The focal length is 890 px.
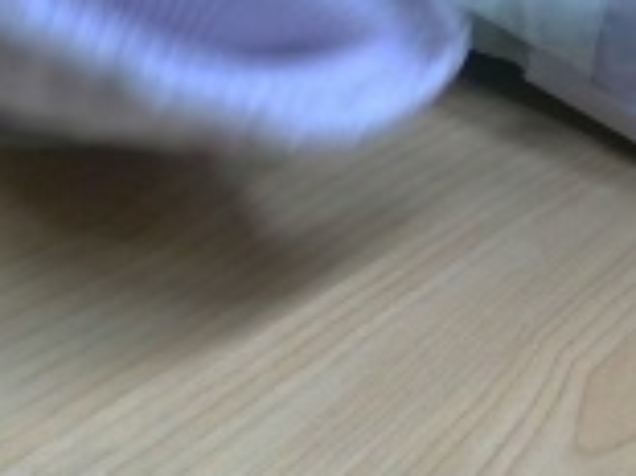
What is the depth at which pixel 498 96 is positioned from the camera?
309mm

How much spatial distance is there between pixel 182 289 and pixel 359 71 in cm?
6.6

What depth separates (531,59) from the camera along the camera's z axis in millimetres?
278

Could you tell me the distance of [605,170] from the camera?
10.70 inches

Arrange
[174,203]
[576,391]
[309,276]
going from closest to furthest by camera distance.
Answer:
[576,391]
[309,276]
[174,203]

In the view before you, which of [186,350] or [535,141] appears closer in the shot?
[186,350]

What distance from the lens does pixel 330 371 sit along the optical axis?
19.1cm

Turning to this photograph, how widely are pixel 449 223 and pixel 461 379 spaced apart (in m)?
0.061

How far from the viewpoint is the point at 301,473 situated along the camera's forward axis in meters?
0.168

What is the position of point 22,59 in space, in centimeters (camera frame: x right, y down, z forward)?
(-5.7, -3.5, 17.1)

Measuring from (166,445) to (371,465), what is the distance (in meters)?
0.039

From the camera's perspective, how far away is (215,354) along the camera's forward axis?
193 mm

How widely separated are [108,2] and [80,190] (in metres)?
0.062

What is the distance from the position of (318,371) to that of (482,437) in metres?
0.037

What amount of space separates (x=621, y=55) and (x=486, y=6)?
47 millimetres

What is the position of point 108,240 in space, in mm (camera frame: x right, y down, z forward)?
(-53, 0, 225)

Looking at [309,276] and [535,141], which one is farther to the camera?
[535,141]

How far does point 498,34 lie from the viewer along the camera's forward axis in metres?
0.284

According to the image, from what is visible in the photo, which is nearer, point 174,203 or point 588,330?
point 588,330

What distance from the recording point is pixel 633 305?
217 millimetres

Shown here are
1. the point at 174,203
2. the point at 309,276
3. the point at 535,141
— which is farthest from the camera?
the point at 535,141

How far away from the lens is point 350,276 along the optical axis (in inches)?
8.64

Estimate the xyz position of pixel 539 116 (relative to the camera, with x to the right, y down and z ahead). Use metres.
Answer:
(0.074, -0.041, 0.299)
